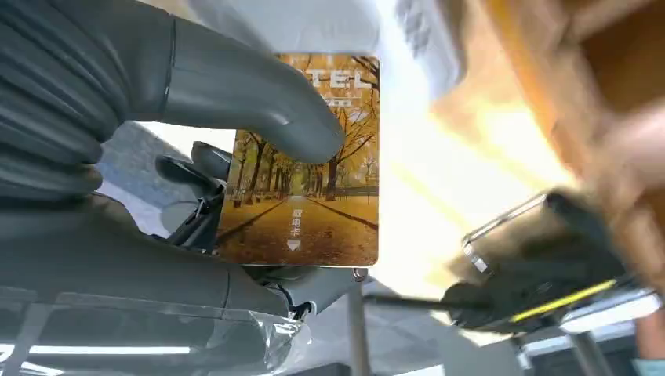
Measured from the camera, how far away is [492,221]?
0.974 ft

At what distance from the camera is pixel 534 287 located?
0.910ft

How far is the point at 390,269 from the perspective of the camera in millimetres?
354
